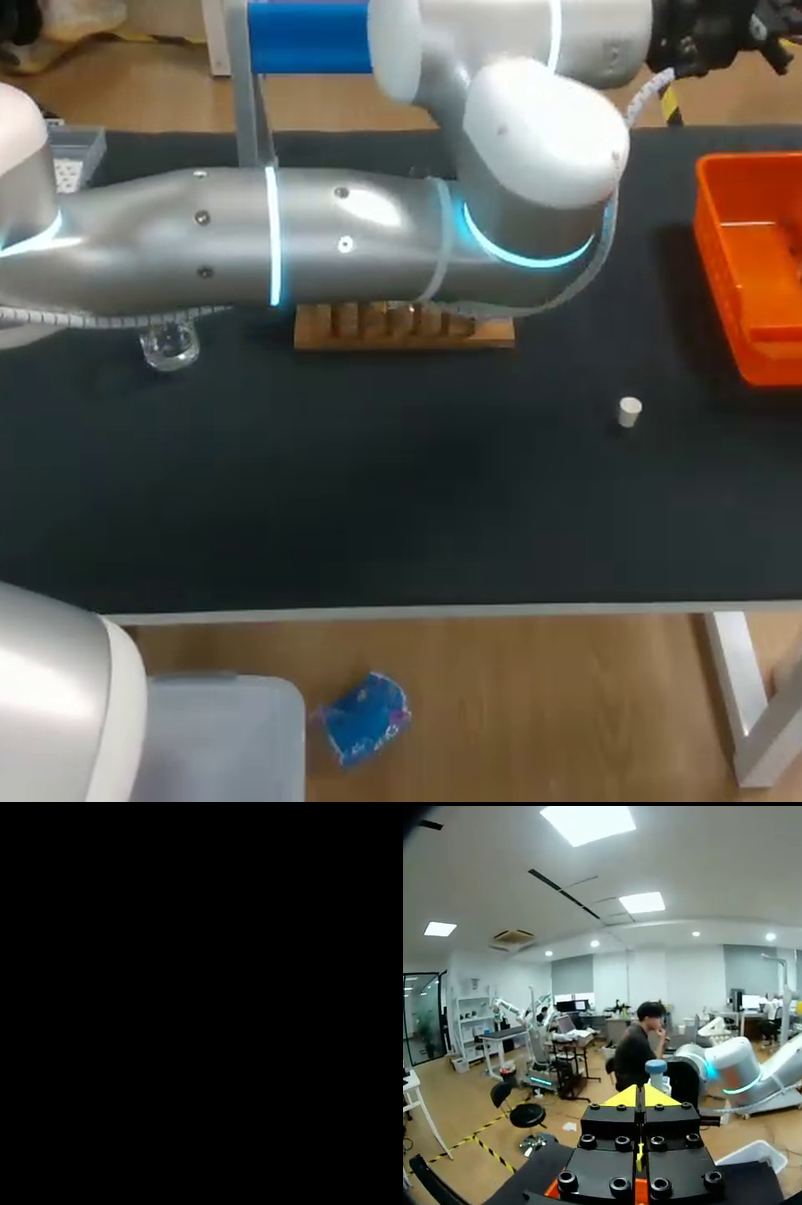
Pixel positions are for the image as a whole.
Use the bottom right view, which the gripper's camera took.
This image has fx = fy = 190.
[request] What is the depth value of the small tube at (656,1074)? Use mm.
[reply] About 142 mm
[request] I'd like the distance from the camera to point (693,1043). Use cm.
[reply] About 152 cm
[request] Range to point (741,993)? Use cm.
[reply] About 378 cm
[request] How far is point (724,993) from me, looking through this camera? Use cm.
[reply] About 416 cm
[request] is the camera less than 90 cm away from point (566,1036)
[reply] No
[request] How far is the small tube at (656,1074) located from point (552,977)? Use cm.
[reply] About 626 cm
